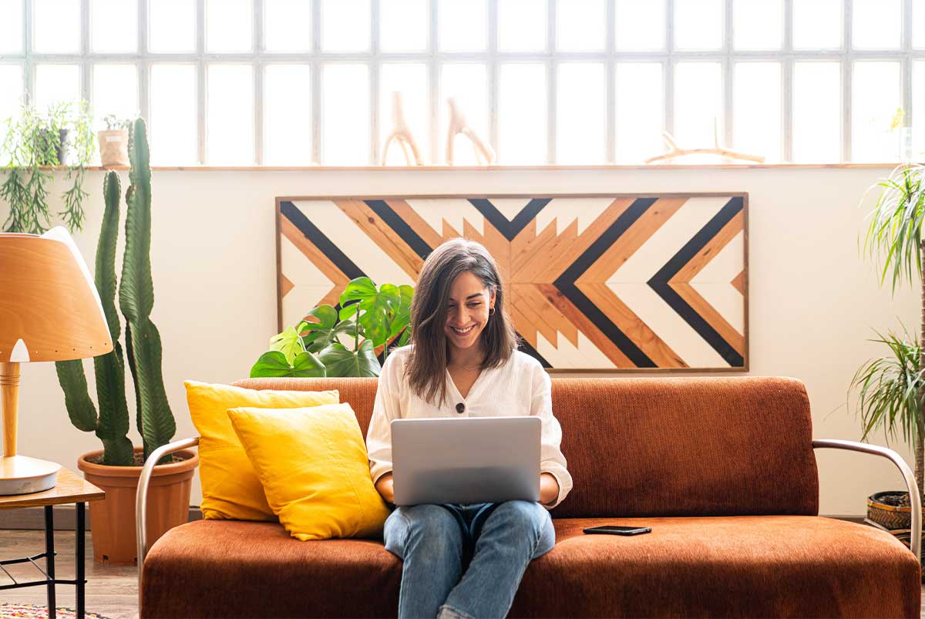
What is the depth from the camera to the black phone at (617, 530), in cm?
225.2
